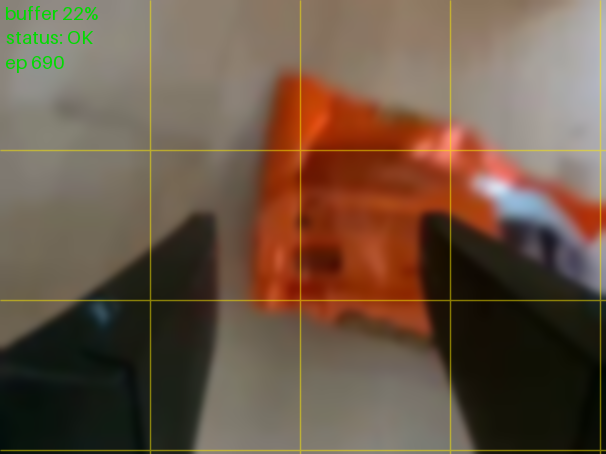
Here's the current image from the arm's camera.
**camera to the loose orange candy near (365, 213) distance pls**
12.1 cm

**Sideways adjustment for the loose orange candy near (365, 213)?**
Right 0.7 cm

